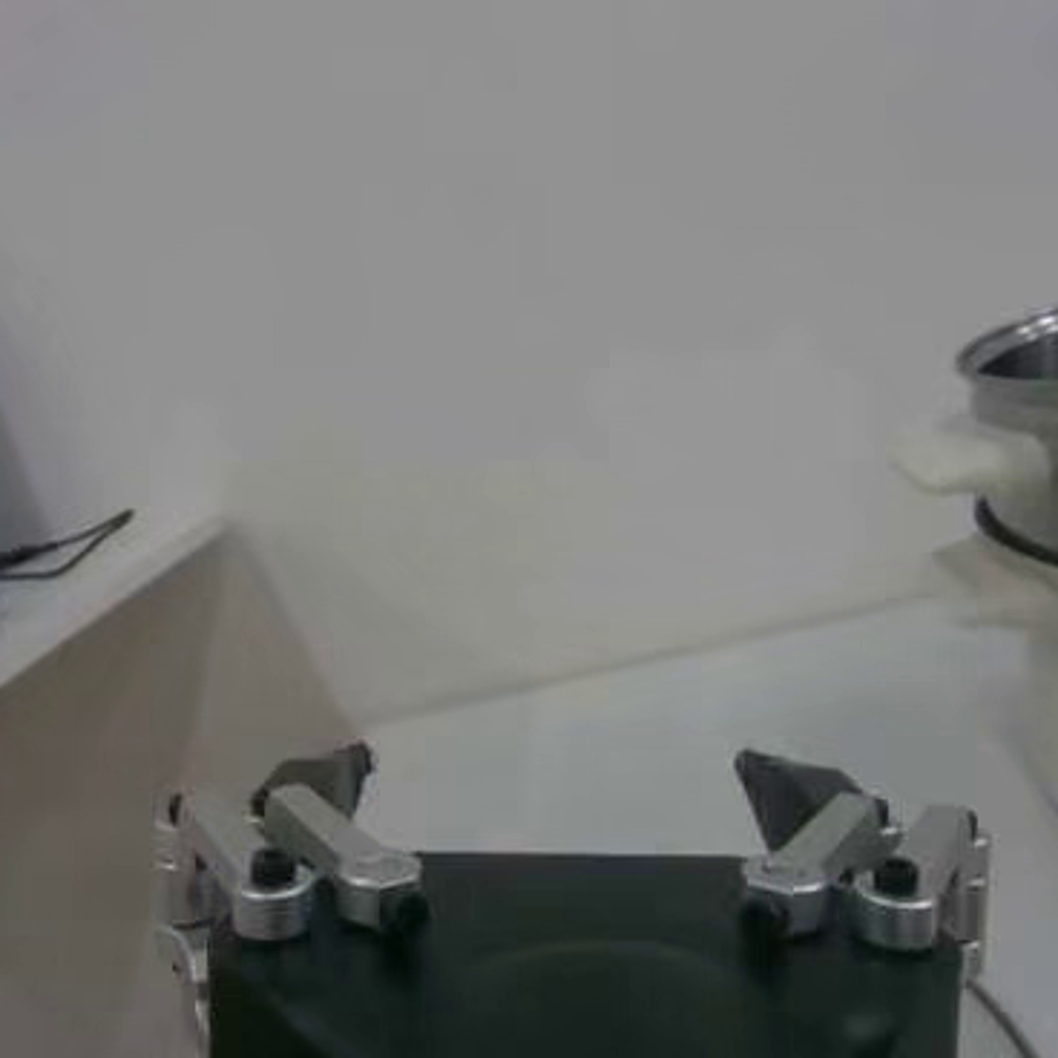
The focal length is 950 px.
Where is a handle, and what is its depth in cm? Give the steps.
Location: (967, 458)
Endpoints: (892, 454), (1045, 454)
Span in the image = 1045 - 892 = 153 px
True span ≈ 6.5 cm
Distance = focal length * true span / span in the image = 950 * 6.5 / 153 = 40.4 cm
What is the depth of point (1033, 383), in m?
0.35
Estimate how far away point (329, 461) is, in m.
0.75
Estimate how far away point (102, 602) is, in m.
0.58
